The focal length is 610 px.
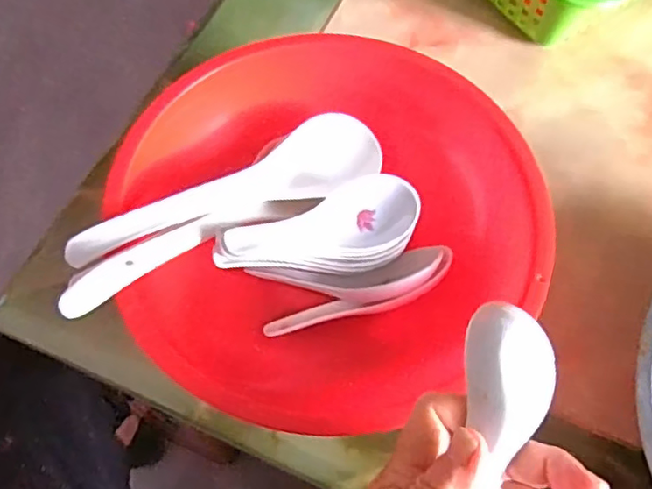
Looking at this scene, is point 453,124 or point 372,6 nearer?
point 453,124

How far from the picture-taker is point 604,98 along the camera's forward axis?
487 mm

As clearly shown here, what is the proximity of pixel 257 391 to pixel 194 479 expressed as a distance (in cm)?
54.4

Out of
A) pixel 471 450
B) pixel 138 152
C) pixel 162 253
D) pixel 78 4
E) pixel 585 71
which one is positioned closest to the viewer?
pixel 471 450

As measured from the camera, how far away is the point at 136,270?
0.316 meters

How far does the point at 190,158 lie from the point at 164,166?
0.019m

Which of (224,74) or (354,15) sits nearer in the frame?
(224,74)

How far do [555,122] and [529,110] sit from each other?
21 millimetres

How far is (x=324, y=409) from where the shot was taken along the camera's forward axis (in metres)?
0.325

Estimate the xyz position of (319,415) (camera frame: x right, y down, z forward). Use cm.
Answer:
(-0.3, 9.0, 32.0)

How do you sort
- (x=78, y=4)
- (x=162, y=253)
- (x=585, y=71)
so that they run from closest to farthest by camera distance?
(x=162, y=253), (x=585, y=71), (x=78, y=4)

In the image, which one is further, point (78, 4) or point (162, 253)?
point (78, 4)

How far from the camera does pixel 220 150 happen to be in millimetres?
400

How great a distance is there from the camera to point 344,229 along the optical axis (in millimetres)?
384

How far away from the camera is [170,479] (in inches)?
31.20

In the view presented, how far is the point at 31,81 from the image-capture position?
1.148 metres

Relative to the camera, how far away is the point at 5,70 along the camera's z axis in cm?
115.3

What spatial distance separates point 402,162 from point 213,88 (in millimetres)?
132

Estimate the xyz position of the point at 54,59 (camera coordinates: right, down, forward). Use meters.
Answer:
(-0.517, -0.353, 1.154)

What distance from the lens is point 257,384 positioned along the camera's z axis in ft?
1.077

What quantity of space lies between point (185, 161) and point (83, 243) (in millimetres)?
88

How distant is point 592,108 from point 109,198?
14.59 inches

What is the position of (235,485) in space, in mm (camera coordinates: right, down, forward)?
(-120, 319, 802)
